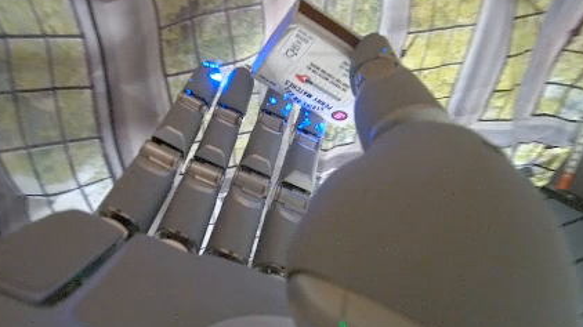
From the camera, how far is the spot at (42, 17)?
16.0 inches
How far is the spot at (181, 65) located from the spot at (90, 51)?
5.6 inches
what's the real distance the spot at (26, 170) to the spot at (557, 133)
50.2 inches
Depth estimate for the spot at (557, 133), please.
38.8 inches
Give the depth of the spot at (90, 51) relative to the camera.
17.5 inches
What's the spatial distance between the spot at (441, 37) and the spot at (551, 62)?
15.3 inches
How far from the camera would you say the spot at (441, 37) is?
26.0 inches
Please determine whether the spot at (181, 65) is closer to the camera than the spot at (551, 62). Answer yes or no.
yes
